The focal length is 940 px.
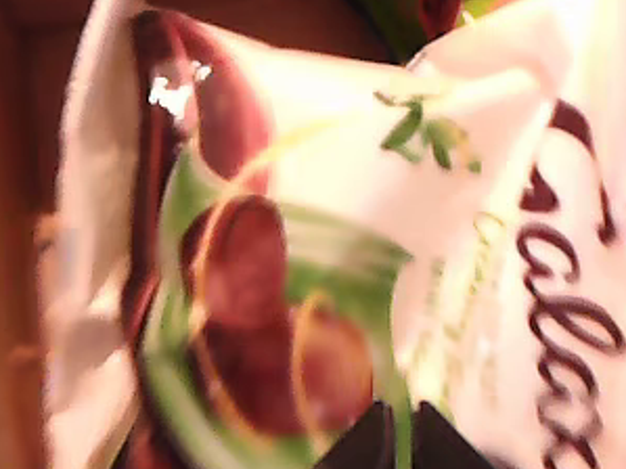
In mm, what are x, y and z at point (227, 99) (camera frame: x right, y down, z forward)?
(-15, -23, 166)

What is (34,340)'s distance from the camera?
203 millimetres

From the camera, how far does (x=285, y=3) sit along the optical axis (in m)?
0.22

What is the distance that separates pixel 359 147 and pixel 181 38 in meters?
0.04

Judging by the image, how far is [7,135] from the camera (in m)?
0.20

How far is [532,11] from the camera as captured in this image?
16.2 centimetres

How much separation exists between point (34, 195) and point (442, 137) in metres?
0.10

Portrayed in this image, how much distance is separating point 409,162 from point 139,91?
0.05 meters

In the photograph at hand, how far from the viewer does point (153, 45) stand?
174mm

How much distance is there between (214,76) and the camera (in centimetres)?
16.8

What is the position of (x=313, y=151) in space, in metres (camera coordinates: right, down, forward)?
(0.000, -0.014, 0.162)

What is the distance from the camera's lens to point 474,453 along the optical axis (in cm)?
11.1

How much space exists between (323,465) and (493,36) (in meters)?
0.09

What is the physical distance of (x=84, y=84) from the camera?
17.3cm

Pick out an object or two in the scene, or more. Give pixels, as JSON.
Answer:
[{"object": "white bag", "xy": [541, 292]}]

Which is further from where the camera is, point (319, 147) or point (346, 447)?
point (319, 147)
